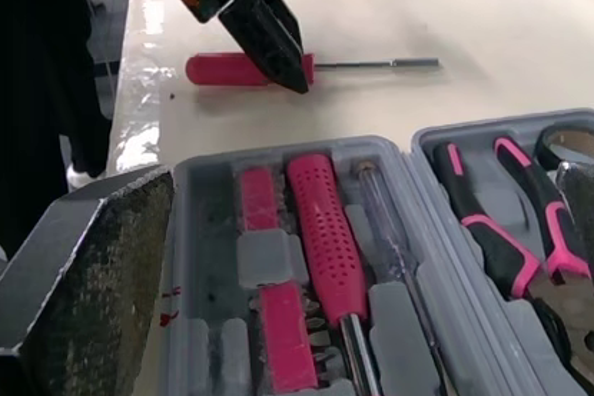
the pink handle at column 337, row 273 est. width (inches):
0.9
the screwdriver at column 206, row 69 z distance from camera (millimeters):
381
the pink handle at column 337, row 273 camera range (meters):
0.235
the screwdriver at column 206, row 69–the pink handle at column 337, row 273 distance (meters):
0.199
